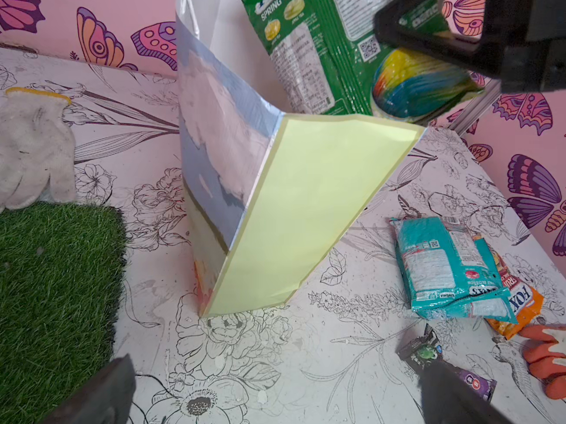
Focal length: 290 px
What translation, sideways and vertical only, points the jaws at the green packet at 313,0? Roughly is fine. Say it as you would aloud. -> Right by three centimetres; up by twelve centimetres
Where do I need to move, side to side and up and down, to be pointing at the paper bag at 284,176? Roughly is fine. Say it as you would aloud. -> Right by one centimetre; up by two centimetres
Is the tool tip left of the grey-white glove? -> No
